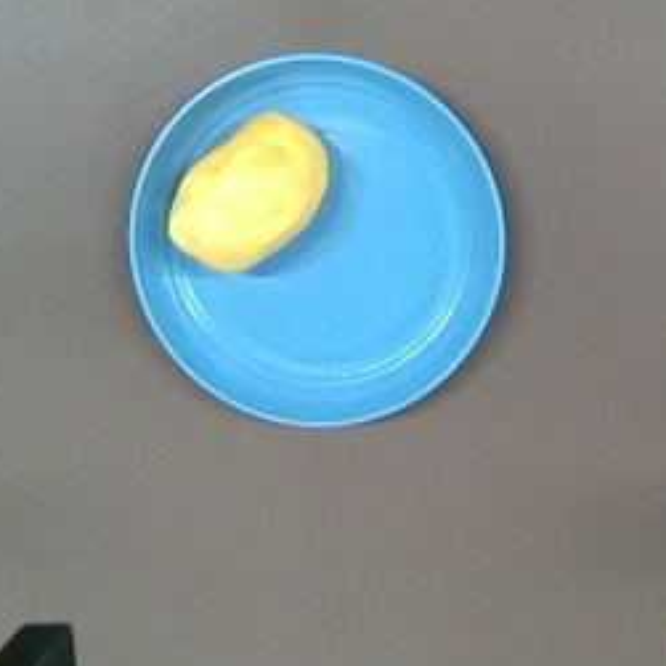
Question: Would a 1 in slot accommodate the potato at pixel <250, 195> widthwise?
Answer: no

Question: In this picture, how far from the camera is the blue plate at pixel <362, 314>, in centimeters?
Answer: 56.7 cm

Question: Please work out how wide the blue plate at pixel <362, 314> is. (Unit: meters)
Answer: 0.198 m

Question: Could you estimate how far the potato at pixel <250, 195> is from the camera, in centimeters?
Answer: 51.3 cm

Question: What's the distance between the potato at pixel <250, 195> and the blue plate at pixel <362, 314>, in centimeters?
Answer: 9.7 cm

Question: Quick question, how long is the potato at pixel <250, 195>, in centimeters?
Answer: 8.7 cm

